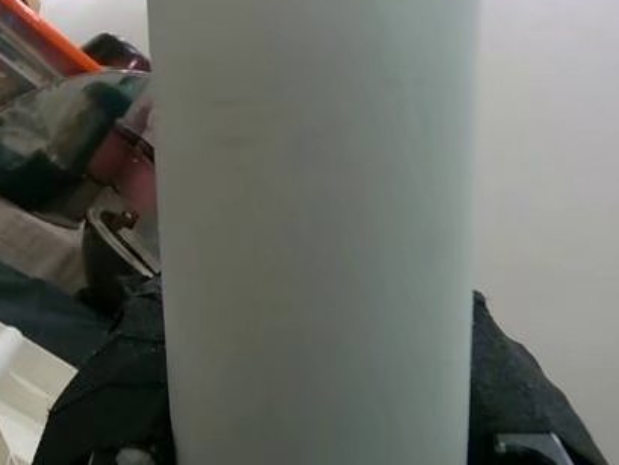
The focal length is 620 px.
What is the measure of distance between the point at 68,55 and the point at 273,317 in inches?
43.82

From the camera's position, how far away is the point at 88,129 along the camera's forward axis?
43.03 inches

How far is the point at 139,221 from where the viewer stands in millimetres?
1101

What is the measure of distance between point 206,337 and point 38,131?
1086 millimetres

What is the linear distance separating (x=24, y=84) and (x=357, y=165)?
1.100m

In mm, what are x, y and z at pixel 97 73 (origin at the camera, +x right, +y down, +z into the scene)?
(-374, -280, 1058)

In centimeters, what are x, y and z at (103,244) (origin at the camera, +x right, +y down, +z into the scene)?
(-30.3, 1.9, 88.5)

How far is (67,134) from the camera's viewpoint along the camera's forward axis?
1.062 m

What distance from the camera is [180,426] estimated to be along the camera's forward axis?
0.060 metres

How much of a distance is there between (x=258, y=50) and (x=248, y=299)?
23 mm

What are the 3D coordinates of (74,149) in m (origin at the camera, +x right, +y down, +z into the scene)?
(-0.428, -0.151, 1.092)

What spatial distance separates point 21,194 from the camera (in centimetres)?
104.8

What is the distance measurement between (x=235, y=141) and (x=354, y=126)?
0.011 meters

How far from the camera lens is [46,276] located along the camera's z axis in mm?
1100

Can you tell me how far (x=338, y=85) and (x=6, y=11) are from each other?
43.54 inches

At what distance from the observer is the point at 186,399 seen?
0.195ft

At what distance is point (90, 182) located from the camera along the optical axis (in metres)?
1.173

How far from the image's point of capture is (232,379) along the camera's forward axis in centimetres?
5.7
